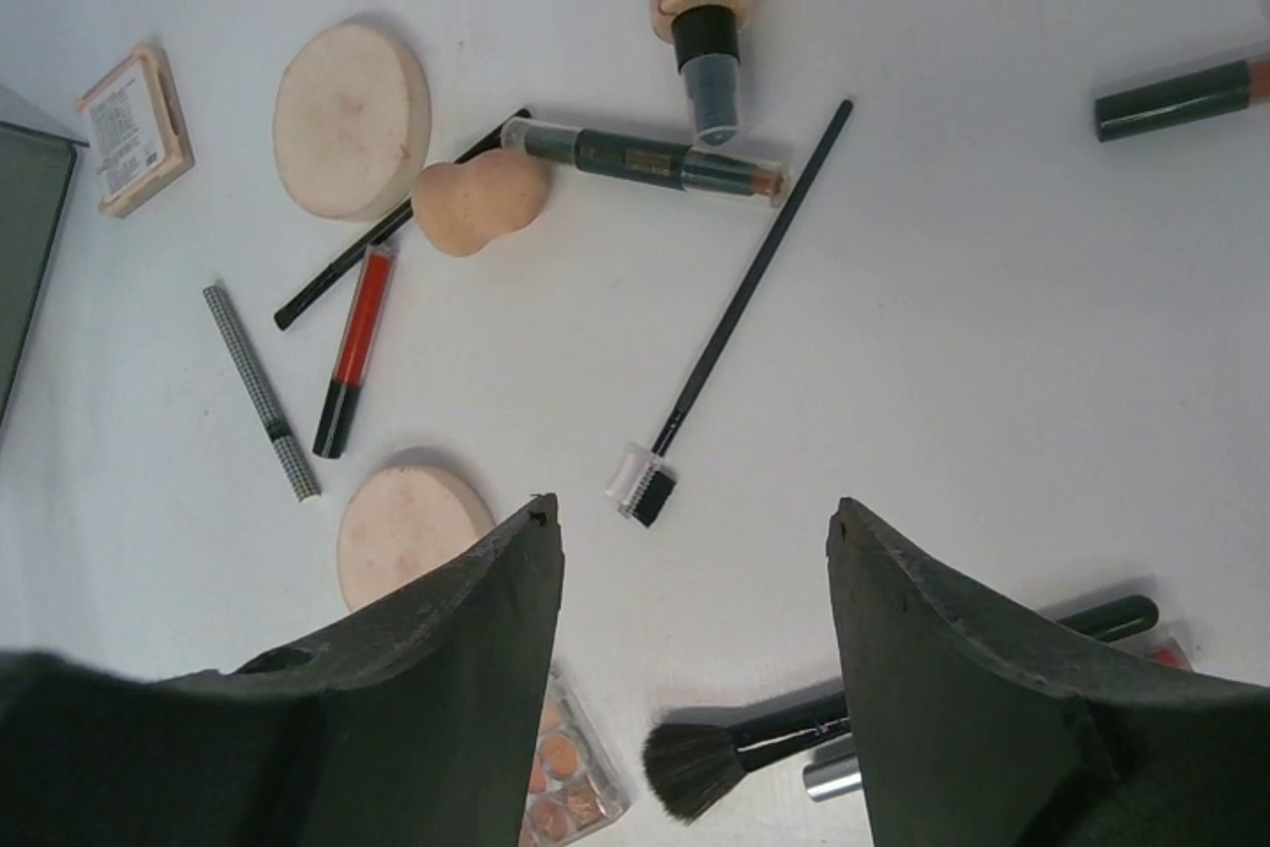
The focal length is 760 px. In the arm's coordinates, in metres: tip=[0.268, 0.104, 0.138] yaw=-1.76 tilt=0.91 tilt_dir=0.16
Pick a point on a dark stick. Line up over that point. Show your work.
Dark stick: at (325, 281)
Spot straight below the gripper: (848, 452)
Offset right in the image ≈ -0.257 m
Offset up in the image ≈ 0.075 m
Image right, in the arm's axes = (cos(yaw), sin(yaw)) = (cos(-1.76), sin(-1.76)) = (-0.188, -0.982)
Image up, in the arm's axes = (-sin(yaw), cos(yaw)) = (0.982, -0.188)
Move = offset right × image right + offset up × image up = -0.257 × (-0.188, -0.982) + 0.075 × (0.982, -0.188) = (0.122, 0.238) m
Target = tip + move = (0.268, 0.104) + (0.122, 0.238) = (0.390, 0.342) m
Length of the move = √(0.122² + 0.238²) = 0.267 m
Lined up to begin with (within 0.02 m)? 0.267 ≥ 0.02, so no
